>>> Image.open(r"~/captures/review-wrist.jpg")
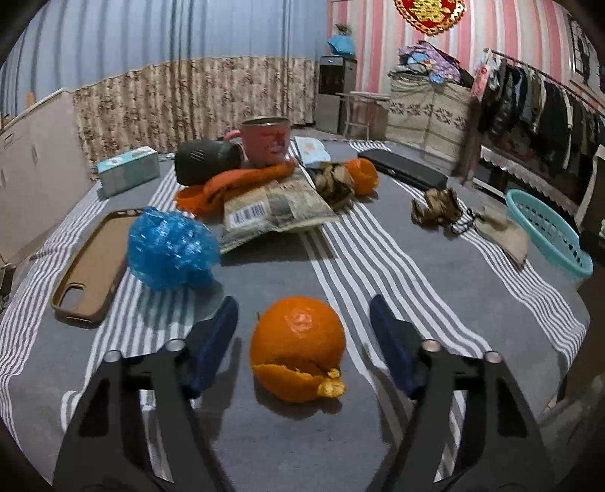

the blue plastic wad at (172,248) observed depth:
0.4 ft
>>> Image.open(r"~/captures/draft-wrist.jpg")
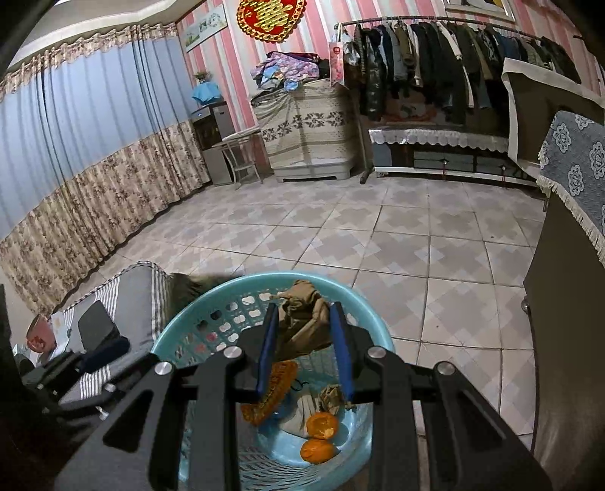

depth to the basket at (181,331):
0.8 ft
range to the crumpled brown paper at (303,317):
0.4 ft
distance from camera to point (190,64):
6.9 ft
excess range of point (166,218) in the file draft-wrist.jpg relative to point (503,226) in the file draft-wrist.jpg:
4.3 ft
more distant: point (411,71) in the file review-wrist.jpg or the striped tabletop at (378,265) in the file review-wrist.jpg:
point (411,71) in the file review-wrist.jpg
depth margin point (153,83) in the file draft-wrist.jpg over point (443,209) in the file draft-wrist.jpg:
2.0 ft
